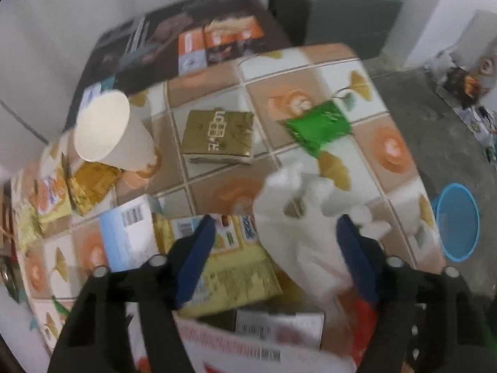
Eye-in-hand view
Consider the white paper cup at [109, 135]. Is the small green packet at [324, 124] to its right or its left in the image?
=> Right.
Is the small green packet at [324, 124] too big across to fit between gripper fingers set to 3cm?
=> Yes.
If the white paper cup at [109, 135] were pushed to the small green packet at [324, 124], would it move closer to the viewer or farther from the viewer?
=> Farther.
